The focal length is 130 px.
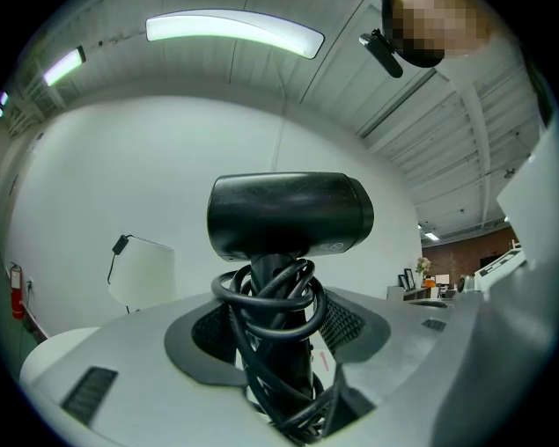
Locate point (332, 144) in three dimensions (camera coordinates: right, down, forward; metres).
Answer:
(0.437, -0.653, 0.963)

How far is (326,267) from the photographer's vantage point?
656mm

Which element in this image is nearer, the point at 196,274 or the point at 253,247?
the point at 253,247

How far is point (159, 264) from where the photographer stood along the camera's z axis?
0.275m

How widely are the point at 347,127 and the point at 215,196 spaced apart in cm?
170.1

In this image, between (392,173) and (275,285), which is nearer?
(275,285)

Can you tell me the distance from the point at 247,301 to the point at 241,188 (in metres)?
0.078

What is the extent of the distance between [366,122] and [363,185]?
0.864 m

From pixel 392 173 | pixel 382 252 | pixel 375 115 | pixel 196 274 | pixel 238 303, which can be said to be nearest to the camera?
pixel 238 303

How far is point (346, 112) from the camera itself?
1049 millimetres

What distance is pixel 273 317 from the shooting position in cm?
7.9

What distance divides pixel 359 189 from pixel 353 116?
163.3 centimetres

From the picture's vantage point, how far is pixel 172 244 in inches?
18.22

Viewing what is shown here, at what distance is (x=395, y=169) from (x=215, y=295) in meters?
2.162

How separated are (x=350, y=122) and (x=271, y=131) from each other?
1.021 metres

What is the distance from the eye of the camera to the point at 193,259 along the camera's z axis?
1.565ft

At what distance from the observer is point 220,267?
504 mm

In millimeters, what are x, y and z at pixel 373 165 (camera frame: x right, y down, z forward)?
(955, -586, 1123)

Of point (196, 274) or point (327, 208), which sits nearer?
point (327, 208)

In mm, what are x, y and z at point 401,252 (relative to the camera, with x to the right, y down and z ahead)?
(1110, 268, 941)

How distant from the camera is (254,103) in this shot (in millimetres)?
827

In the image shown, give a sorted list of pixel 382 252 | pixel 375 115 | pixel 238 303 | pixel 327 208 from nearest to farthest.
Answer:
pixel 238 303 < pixel 327 208 < pixel 382 252 < pixel 375 115

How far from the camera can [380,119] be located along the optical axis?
1.017m
